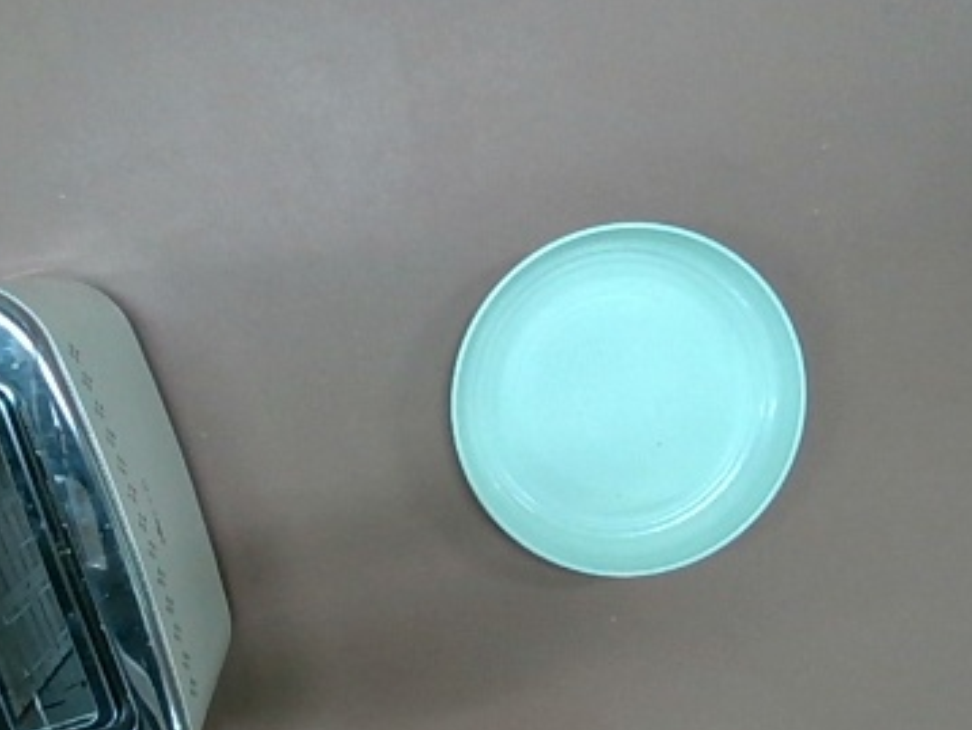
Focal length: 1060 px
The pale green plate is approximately 20 cm in width.
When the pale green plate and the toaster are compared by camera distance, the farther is the pale green plate.
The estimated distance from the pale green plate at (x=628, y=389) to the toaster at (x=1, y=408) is 35 cm.
